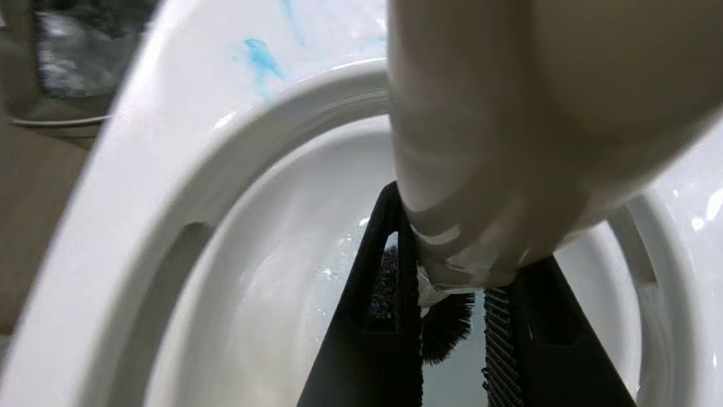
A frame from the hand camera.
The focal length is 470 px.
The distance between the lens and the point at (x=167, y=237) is 0.259 m.
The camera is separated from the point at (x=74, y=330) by 0.244 m.
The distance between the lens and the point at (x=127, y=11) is 0.522 m.
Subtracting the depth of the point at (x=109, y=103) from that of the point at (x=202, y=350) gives -0.085 m.
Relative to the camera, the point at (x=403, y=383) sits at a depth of 0.073 m.
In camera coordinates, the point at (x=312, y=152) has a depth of 0.301 m.
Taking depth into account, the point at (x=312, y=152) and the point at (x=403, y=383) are 0.239 m apart.
